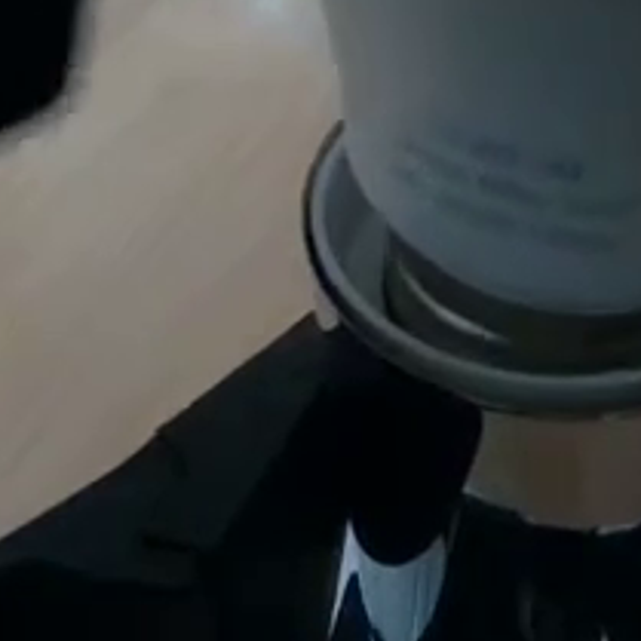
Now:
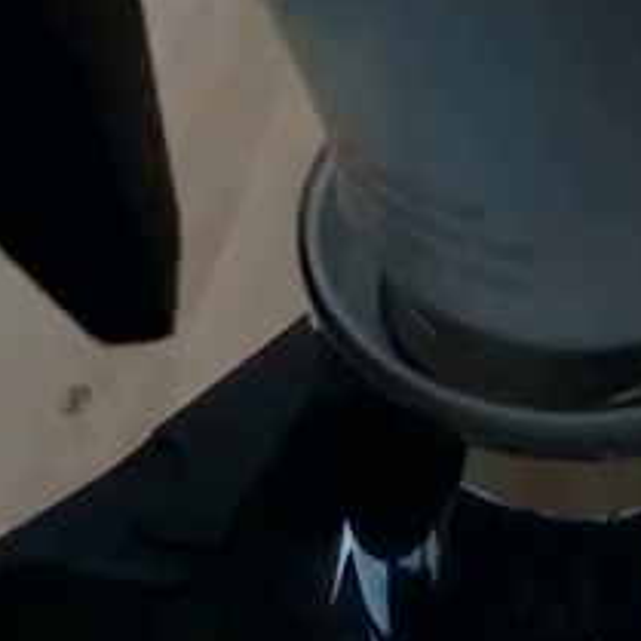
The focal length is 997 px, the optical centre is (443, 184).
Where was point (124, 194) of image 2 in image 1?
moved
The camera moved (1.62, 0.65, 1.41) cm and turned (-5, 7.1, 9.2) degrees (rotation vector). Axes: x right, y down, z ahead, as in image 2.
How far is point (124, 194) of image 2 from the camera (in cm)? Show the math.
Match in image 1: it moved, so can't triangulate
Estimated depth: about 6.1 cm
